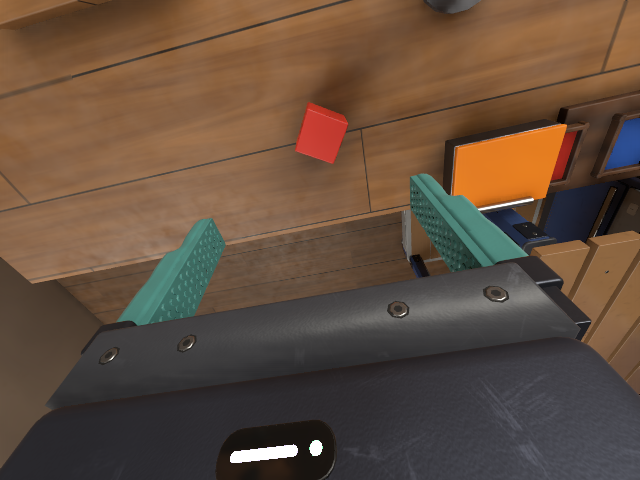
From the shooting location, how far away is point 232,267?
146.1 cm

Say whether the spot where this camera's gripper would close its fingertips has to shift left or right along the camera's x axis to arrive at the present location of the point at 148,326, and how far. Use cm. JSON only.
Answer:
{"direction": "left", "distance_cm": 4.1}

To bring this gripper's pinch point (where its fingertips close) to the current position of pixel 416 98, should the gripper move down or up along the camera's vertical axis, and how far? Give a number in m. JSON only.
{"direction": "up", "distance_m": 0.162}

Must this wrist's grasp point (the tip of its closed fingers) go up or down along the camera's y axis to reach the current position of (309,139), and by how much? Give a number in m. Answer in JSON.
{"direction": "up", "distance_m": 0.102}

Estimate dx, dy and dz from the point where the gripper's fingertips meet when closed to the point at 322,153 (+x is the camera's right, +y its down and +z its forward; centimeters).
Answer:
(0.8, -8.9, 16.9)

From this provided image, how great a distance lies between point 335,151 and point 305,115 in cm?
5.3

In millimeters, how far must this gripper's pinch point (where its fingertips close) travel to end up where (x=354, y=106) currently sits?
246

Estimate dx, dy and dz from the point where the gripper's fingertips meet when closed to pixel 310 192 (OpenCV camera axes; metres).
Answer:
(-0.009, -0.057, 0.252)

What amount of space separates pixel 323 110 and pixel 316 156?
54 millimetres

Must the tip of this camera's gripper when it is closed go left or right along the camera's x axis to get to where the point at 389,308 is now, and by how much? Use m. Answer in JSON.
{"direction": "right", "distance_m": 0.021}

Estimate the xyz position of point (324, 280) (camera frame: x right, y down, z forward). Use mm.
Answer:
(26, 234, 1537)

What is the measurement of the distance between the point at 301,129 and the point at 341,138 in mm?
47

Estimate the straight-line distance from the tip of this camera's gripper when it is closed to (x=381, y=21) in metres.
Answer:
0.272

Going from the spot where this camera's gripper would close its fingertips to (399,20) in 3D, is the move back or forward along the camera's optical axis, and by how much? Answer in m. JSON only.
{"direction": "forward", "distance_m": 0.138}

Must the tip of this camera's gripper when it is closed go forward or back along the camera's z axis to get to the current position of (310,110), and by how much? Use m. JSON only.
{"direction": "forward", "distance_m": 0.141}

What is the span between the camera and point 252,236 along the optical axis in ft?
1.466

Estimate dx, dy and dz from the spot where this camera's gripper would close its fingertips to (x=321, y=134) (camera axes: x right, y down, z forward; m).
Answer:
(0.007, -0.107, 0.156)

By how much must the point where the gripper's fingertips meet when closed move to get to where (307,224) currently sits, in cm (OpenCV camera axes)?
(-1.5, -1.0, 28.4)

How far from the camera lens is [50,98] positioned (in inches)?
12.71

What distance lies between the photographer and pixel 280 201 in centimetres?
41.1
